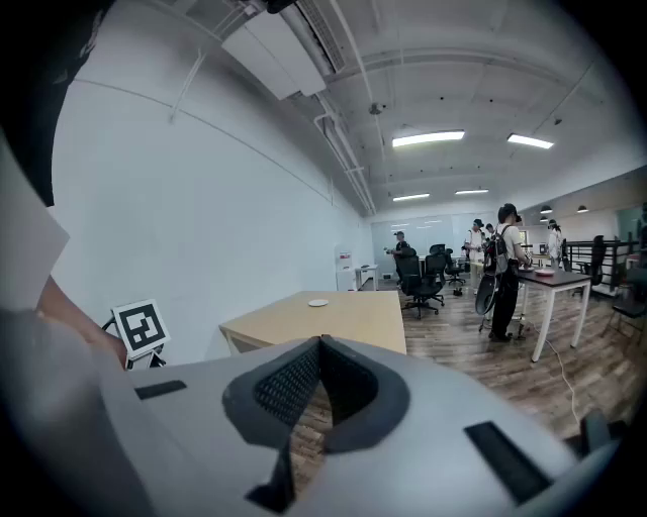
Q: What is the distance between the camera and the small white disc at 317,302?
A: 1.1 meters
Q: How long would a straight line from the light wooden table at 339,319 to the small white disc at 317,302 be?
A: 0.3 meters
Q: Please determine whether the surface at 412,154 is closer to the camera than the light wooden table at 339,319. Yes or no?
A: no
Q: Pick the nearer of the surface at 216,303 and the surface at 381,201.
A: the surface at 216,303
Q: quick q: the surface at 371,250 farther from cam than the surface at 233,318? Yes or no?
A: yes
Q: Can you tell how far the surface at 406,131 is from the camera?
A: 2.3 meters
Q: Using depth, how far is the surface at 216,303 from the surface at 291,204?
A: 1.2 meters
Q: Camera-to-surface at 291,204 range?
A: 1.5 meters
